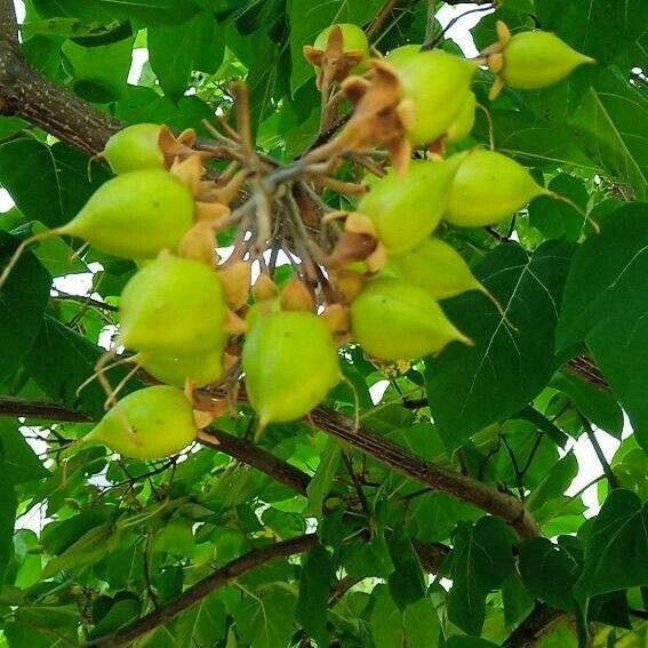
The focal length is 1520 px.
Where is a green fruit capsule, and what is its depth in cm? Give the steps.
Position in the image: (135, 215)
Edge pixels: (57, 232), (193, 202)
Span in pixels = √((193 - 57)² + (232 - 202)²) = 139 px
True span ≈ 4.0 cm
Distance = focal length · true span / span in pixels = 1520 · 4.0 / 139 = 43.7 cm
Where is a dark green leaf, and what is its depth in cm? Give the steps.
Position in the image: (496, 342)
Edge pixels: (448, 447), (551, 241)
Span in pixels = √((551 - 448)² + (447 - 241)²) = 230 px
True span ≈ 9.5 cm
Distance = focal length · true span / span in pixels = 1520 · 9.5 / 230 = 62.8 cm
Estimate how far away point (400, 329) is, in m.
0.437
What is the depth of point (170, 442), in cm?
46.2
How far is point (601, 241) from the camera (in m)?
0.593
